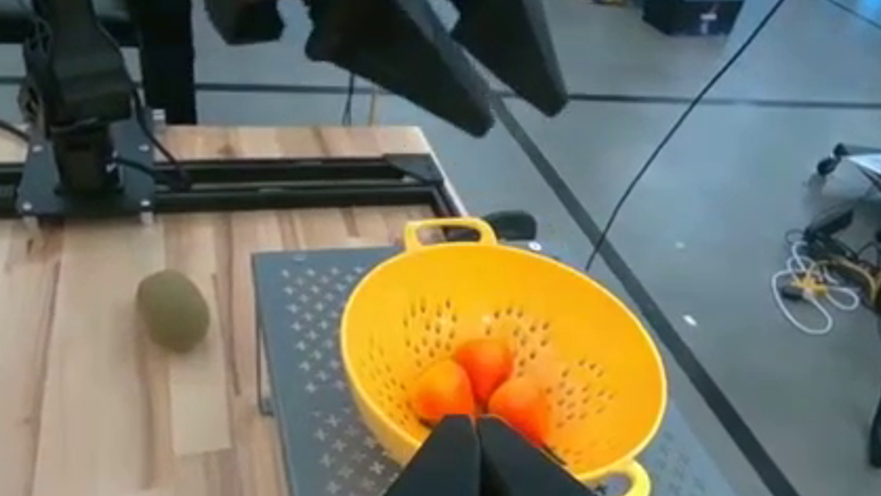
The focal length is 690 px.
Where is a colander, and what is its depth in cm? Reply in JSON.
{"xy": [448, 293], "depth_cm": 37.9}
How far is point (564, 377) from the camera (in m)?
0.372
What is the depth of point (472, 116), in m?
0.269
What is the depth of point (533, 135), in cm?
288.2
